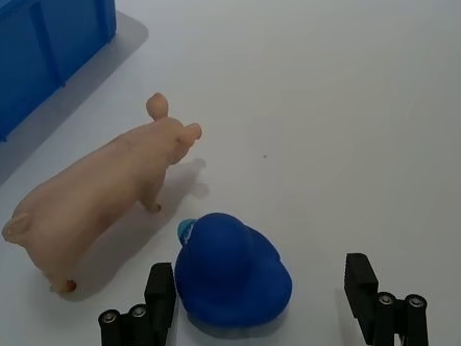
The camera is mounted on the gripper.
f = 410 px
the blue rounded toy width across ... 48 mm
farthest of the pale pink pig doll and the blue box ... the blue box
